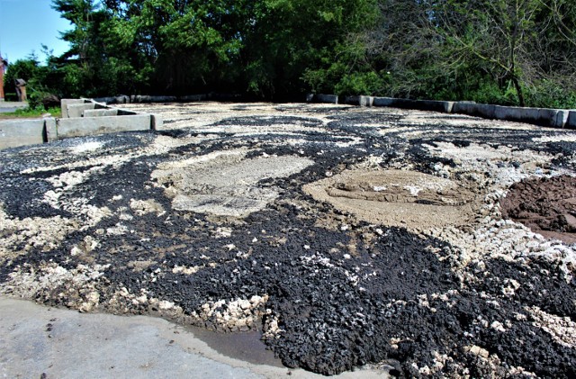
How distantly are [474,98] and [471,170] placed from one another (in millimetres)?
8334

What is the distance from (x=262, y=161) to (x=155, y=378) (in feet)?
12.6

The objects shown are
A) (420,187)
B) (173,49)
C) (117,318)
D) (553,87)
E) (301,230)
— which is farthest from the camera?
(173,49)

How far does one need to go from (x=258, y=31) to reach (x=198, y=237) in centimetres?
1672

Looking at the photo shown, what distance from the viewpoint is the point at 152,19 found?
17922 millimetres

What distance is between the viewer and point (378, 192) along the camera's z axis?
15.3 ft

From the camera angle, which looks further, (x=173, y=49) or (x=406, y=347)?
(x=173, y=49)

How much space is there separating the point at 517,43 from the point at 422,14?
421 centimetres

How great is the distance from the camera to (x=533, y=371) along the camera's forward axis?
224 cm

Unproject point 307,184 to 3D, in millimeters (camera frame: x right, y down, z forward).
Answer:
(194, -45, 4984)

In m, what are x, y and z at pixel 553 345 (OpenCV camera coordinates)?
(1.27, 0.74, 2.38)

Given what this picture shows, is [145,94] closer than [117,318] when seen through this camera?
No

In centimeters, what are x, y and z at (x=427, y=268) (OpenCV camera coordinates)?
(89, 50, 317)

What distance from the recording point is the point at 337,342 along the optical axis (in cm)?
246

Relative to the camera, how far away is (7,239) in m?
3.76

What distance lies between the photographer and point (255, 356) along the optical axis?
96.3 inches

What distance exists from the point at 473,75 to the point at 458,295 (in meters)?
12.0

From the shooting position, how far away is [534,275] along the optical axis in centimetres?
300

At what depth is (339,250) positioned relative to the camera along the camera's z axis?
3457 millimetres

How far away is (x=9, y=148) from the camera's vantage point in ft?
23.6

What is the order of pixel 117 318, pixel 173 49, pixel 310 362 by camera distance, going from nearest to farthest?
1. pixel 310 362
2. pixel 117 318
3. pixel 173 49

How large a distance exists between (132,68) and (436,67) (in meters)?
11.7

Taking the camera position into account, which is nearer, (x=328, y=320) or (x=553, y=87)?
(x=328, y=320)
